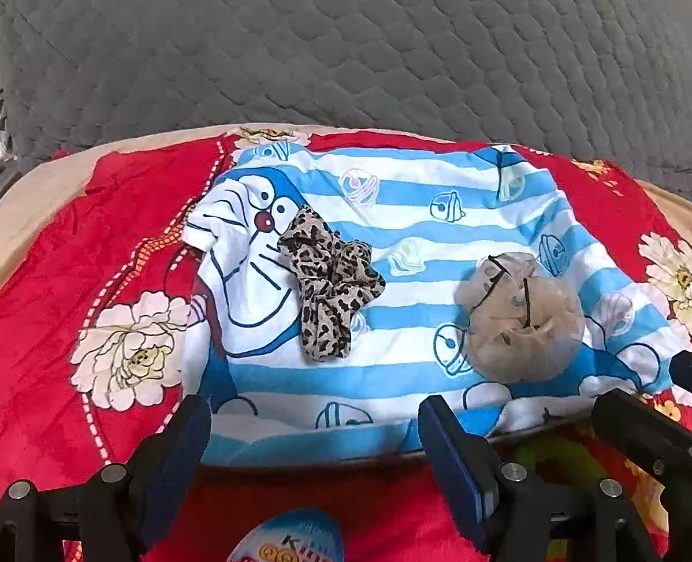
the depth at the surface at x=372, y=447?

Approximately 148 millimeters.

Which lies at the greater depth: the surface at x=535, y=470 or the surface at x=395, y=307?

The surface at x=395, y=307.

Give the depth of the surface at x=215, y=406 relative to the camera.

Approximately 182 millimeters.

